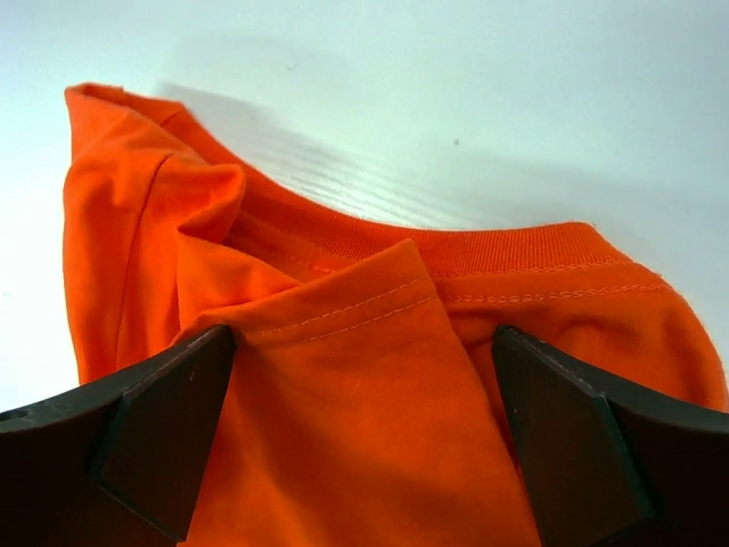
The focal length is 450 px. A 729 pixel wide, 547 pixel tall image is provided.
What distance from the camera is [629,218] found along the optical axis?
148 mm

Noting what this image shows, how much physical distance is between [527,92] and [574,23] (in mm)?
30

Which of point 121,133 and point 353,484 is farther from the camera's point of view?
point 121,133

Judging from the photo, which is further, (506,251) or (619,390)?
(506,251)

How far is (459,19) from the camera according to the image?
0.574 feet

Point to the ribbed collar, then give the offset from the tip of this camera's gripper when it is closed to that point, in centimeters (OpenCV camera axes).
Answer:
(501,248), offset (4.5, -2.8, -0.7)

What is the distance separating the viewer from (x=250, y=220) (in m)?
0.164

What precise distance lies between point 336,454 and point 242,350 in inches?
1.71

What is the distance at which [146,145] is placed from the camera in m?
0.164

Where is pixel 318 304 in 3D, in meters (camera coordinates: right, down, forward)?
(-0.012, 0.010, 0.134)

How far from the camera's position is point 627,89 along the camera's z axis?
154 mm

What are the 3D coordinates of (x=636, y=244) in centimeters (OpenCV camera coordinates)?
(9.0, -0.9, 14.6)

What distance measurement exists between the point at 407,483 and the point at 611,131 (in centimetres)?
13.4

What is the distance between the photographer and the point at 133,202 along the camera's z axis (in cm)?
15.9

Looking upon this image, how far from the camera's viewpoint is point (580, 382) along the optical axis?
0.090m

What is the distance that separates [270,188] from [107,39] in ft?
0.478

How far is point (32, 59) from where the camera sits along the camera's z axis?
0.244m

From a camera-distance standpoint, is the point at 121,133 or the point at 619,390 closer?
the point at 619,390
